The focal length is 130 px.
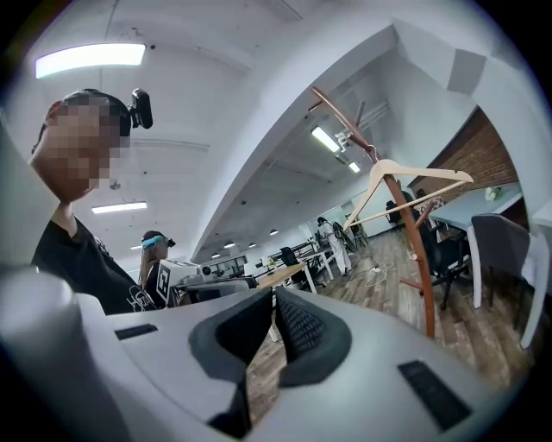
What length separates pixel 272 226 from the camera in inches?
212.26

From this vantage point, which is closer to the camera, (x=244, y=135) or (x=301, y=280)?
(x=244, y=135)

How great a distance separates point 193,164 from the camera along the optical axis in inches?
90.90

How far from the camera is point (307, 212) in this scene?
5236 mm

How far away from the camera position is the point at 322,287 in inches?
102.65

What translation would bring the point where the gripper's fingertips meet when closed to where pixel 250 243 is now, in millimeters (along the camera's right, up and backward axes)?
(-1075, -850, -5237)

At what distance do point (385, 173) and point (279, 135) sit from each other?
109.9 centimetres

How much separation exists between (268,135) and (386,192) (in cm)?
523.0

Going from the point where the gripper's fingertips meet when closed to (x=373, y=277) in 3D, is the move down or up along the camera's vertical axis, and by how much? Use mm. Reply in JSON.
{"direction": "down", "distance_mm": 950}

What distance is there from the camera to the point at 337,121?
2224mm

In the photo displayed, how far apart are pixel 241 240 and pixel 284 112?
504.1cm

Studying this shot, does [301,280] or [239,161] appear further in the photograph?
[301,280]

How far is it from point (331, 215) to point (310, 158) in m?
2.611

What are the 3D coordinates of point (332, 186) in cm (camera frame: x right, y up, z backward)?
(228.9, 141.1, -499.9)

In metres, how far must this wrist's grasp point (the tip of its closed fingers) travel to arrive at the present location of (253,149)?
1.366

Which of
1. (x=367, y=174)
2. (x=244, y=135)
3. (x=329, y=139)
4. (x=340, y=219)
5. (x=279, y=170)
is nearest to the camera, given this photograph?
(x=244, y=135)

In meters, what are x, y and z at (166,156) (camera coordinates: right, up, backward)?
(-2.035, 1.194, -1.832)

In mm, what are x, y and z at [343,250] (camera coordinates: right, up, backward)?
(1539, -673, -2758)

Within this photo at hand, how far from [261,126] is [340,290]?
2725mm

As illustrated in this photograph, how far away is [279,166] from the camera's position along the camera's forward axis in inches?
127.28

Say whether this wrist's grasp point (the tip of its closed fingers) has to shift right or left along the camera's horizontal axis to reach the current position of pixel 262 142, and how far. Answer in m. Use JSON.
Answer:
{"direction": "left", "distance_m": 0.127}

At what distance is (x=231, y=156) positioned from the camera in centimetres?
152.8

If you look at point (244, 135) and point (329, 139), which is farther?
point (329, 139)

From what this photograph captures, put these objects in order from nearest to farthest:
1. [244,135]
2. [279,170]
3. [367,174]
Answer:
1. [244,135]
2. [279,170]
3. [367,174]

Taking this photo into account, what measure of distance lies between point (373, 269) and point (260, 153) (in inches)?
110.90

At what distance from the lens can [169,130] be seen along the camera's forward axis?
1.474 m

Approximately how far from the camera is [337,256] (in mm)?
2772
